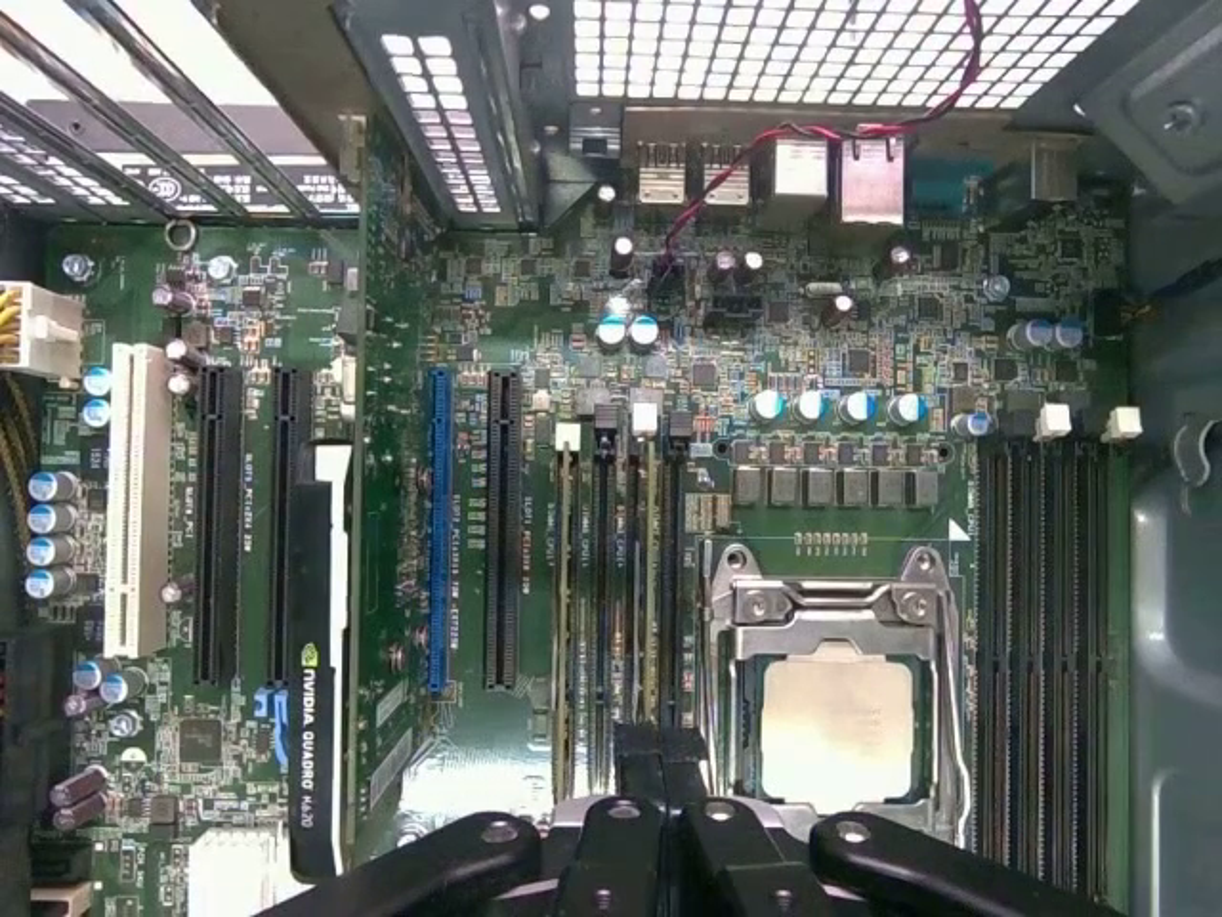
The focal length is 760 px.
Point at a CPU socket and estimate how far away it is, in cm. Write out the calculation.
Pixel: (837, 725)
Endpoints: (699, 691), (959, 696)
Size in the image = √((959 − 699)² + (696 − 691)²) = 260 px
Actual size ≈ 7.5 cm
Depth = focal length × actual size ÷ size in the image = 760 × 7.5 ÷ 260 = 21.9 cm
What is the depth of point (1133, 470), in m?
0.22
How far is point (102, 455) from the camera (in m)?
0.21
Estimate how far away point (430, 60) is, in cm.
13.3
